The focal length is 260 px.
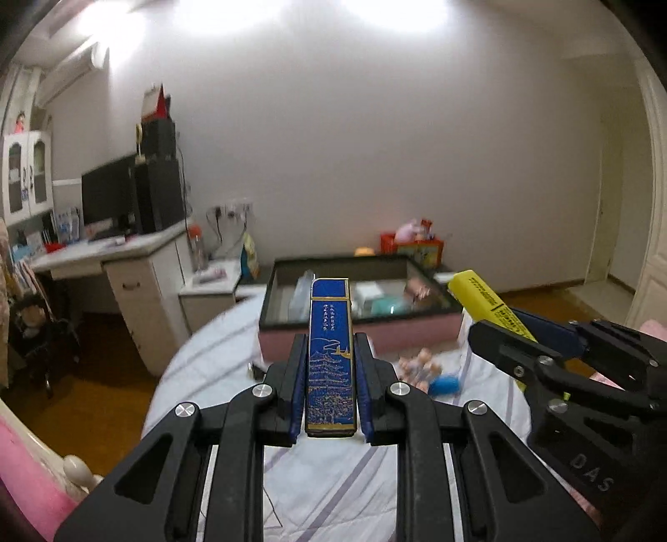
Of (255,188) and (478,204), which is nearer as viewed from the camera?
(255,188)

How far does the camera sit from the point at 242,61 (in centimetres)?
101.5

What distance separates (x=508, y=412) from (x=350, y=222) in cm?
133.5

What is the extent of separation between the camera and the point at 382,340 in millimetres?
324

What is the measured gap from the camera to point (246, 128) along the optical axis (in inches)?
46.77

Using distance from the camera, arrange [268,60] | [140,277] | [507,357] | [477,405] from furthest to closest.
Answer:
1. [268,60]
2. [140,277]
3. [507,357]
4. [477,405]

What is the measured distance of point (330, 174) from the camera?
52.68 inches

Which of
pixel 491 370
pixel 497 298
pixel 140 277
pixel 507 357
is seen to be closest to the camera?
pixel 507 357

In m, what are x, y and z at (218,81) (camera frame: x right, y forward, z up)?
(-0.611, 1.048, 1.083)

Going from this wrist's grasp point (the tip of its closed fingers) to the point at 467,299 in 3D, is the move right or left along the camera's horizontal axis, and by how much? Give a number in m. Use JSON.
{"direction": "right", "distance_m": 0.078}

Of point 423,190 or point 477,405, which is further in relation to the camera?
point 423,190

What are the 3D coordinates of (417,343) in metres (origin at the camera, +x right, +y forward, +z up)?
(0.124, 0.332, -0.095)

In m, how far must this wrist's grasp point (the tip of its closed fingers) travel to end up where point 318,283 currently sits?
0.03

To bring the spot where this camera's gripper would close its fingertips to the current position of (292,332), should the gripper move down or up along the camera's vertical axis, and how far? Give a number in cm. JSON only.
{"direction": "down", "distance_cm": 3.6}

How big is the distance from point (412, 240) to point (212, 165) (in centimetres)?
119.2

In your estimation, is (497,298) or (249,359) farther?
(249,359)

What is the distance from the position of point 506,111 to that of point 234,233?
2.05m

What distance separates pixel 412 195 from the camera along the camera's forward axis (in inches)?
56.09

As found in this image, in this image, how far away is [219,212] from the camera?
134.1 centimetres

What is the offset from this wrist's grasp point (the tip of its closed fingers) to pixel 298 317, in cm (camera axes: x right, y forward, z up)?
(-3.7, 19.3, -2.0)

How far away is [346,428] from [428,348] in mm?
280

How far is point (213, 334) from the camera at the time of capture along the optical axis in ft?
1.19

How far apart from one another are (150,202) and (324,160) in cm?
92.9

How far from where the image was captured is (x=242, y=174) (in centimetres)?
128.6

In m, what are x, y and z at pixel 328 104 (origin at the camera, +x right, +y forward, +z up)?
(0.005, 1.180, 0.925)

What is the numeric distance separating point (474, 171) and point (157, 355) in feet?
7.10

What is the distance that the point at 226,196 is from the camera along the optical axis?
1.32m
